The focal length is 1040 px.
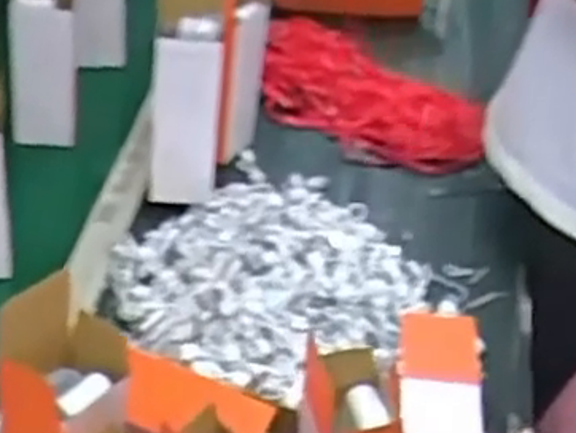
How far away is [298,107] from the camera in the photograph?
124.8 centimetres

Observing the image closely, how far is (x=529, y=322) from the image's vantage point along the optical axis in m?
1.028

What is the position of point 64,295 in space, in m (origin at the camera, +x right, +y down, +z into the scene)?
(-0.147, 0.052, 0.677)

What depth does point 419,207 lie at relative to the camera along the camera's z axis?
3.682ft

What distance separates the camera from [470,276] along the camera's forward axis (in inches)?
41.46

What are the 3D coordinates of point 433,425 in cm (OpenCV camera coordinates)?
(11.9, 17.2, 86.4)

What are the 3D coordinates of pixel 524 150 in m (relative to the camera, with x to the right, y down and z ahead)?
(0.224, -0.063, 1.011)

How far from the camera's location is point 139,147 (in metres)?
1.155

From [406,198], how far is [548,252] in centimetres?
16.0

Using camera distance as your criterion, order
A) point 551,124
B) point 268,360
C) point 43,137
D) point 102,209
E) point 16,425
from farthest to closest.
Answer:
point 43,137 → point 102,209 → point 551,124 → point 268,360 → point 16,425

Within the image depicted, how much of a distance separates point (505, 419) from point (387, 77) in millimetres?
553

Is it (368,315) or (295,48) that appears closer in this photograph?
(368,315)

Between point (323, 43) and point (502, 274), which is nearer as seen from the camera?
point (502, 274)

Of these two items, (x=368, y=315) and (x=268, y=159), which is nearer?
(x=368, y=315)

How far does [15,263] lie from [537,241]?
1.729ft

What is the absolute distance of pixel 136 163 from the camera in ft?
3.762

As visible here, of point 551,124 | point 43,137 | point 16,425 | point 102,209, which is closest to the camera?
point 16,425

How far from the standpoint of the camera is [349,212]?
1.018 metres

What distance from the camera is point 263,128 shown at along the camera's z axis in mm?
1191

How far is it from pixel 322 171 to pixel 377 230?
0.161 meters

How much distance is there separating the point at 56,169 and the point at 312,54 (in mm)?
351

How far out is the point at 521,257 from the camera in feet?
3.485

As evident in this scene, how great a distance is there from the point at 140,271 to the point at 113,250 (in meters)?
0.046
